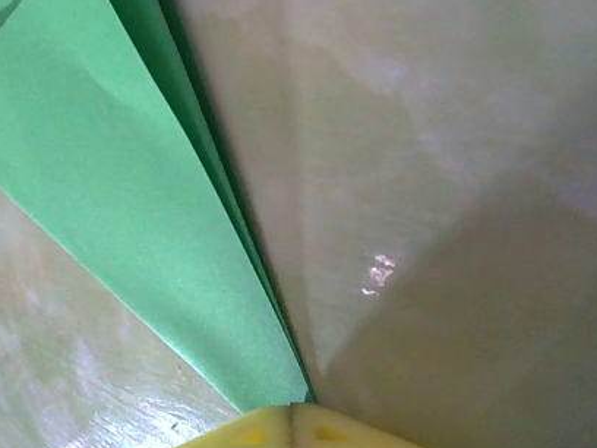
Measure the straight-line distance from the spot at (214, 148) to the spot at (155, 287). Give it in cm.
Just about 3.5 cm.
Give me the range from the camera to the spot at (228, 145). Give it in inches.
I'd estimate 3.3 in.
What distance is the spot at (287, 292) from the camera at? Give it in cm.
It's about 8.7 cm away.
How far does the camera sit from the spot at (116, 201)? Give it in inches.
The depth is 4.1 in.
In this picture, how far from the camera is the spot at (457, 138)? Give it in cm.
The depth is 6.2 cm.
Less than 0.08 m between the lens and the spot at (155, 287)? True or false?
False
